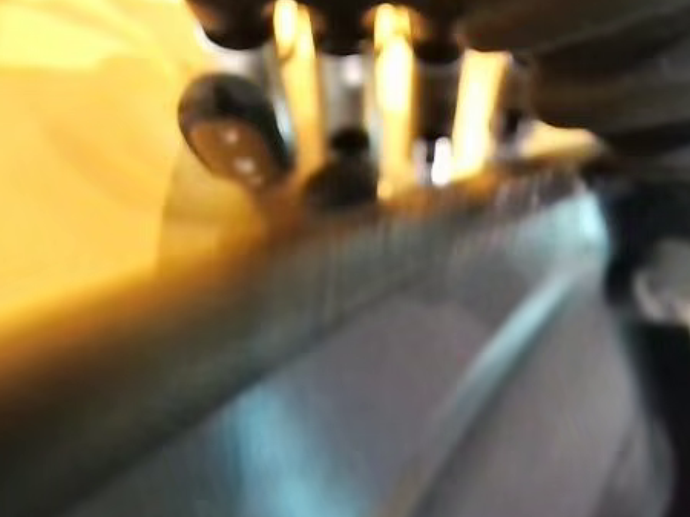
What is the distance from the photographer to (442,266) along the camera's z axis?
77mm

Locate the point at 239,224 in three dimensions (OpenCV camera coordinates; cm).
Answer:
(-2.5, -0.8, 11.2)

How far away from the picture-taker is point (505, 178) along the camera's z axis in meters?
0.087

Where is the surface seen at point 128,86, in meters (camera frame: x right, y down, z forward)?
(-0.055, -0.044, 0.121)

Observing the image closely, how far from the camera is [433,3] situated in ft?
0.223

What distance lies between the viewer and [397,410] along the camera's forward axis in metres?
0.069

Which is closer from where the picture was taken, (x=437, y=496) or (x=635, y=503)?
(x=437, y=496)

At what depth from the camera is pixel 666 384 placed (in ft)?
0.434

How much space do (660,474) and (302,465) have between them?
11.5cm

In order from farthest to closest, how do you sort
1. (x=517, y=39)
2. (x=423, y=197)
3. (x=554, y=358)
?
(x=554, y=358) → (x=423, y=197) → (x=517, y=39)

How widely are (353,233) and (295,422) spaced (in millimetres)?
25

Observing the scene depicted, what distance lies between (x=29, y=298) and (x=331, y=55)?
79 millimetres

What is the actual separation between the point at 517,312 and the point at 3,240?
0.351ft

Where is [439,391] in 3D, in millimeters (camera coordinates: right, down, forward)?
(15, 22, 76)

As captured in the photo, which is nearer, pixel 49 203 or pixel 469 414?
pixel 469 414

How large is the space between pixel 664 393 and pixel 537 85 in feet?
0.380

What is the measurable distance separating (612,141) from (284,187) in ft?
0.168

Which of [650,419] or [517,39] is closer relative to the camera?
[517,39]

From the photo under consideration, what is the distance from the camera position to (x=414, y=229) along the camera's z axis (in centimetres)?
7.1

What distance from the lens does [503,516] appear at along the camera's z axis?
0.083 metres

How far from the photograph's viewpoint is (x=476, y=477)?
0.261 feet

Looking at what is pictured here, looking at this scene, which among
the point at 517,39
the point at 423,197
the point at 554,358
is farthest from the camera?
the point at 554,358

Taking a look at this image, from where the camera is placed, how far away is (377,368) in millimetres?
67
